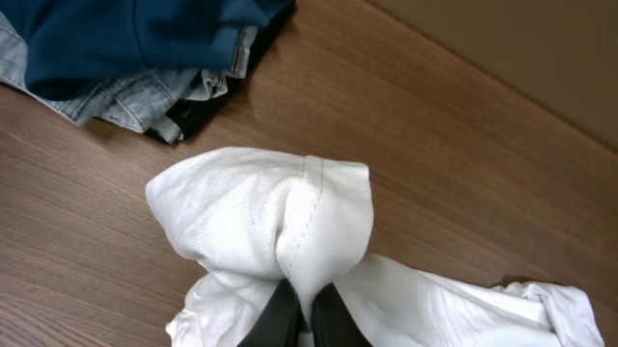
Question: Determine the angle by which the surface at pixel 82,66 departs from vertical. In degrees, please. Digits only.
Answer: 44

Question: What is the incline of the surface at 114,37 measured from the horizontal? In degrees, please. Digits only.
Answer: 18

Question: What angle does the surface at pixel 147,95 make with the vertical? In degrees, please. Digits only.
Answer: 79

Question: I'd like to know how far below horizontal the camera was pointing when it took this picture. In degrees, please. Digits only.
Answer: 72

